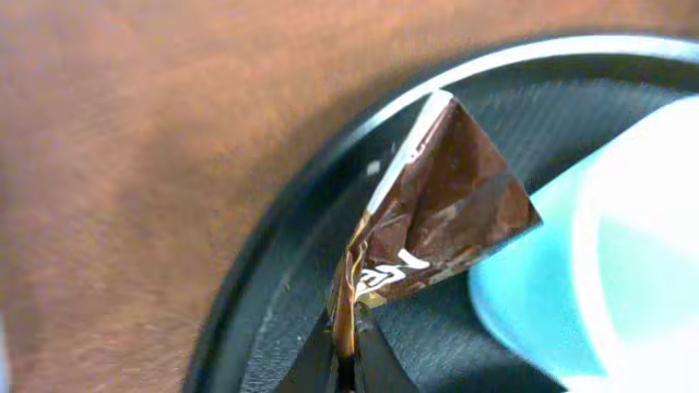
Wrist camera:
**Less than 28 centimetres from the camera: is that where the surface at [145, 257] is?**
Yes

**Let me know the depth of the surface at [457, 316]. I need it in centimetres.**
14.5 centimetres, roughly.

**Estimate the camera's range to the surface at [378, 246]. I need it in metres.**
I'd say 0.099 metres.

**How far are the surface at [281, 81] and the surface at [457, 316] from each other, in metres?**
approx 0.133 metres

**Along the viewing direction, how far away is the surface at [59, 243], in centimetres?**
Close to 14.8 centimetres.

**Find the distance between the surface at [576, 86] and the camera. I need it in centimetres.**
The camera is 17.1 centimetres from the surface at [576, 86].

